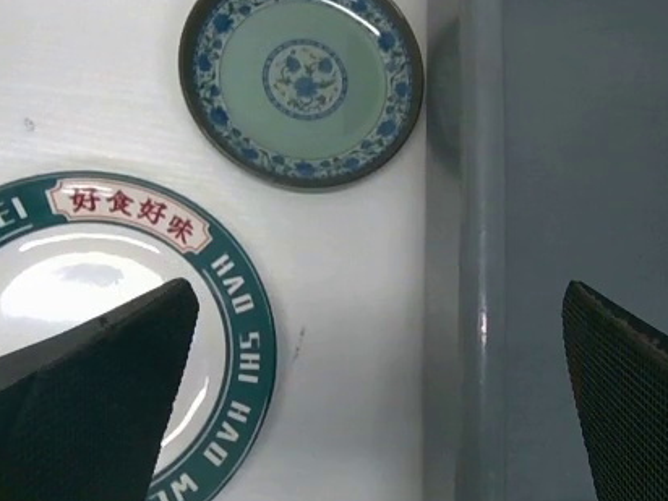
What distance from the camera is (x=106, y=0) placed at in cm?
38.7

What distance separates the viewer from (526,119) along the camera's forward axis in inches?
16.76

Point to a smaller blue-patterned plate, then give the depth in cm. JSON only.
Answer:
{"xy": [300, 72], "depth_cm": 40.2}

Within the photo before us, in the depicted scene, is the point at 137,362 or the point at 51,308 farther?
the point at 51,308

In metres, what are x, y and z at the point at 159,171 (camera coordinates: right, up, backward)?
(-0.101, 0.047, -0.382)

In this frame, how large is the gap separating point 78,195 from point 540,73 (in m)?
0.31

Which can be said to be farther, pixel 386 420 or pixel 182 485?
pixel 386 420

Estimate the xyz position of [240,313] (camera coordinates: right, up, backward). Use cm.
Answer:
(-5.3, -3.6, -37.8)

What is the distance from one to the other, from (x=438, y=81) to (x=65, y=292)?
24.0 cm

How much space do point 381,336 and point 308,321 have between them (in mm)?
46

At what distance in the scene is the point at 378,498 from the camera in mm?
383

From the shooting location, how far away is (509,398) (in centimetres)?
40.1

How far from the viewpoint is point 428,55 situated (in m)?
0.41

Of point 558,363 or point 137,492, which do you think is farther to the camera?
point 558,363

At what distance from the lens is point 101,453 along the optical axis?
0.11m

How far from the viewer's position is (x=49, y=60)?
377 mm

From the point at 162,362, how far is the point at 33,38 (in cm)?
31.5

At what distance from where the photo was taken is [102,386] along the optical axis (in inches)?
4.24
